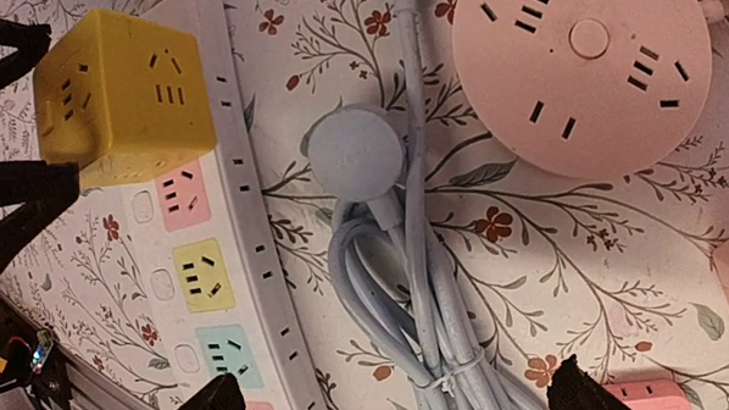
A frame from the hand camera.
### The strip remains still. In the picture, must the cube @ (117, 97) travel down or up to get to it? Answer in JSON.
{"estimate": "down"}

### Left or right: which way does the round pink socket travel to reach the strip in this shot? Answer in JSON.
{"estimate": "left"}

### In the camera frame, which vertical direction should the end effector take to move toward the round pink socket: up or down? Answer in JSON.
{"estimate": "up"}

